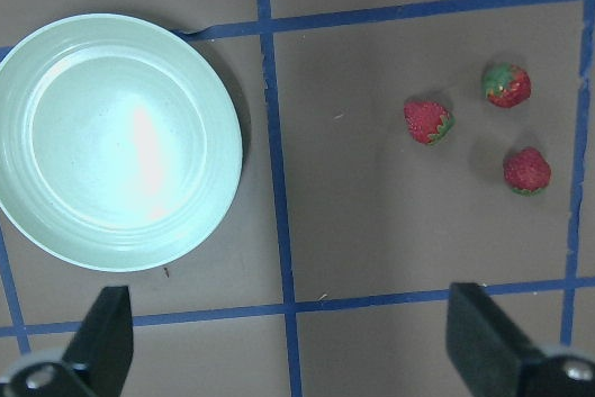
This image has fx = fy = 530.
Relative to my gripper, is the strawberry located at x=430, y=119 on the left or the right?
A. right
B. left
A.
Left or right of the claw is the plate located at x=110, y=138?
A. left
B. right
A.
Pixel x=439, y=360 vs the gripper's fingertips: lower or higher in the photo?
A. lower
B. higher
A.
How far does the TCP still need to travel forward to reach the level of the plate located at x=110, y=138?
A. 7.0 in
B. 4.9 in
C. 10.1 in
C.
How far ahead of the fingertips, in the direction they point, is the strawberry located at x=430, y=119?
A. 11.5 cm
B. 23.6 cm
B.
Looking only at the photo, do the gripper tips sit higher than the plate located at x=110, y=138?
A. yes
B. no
B.
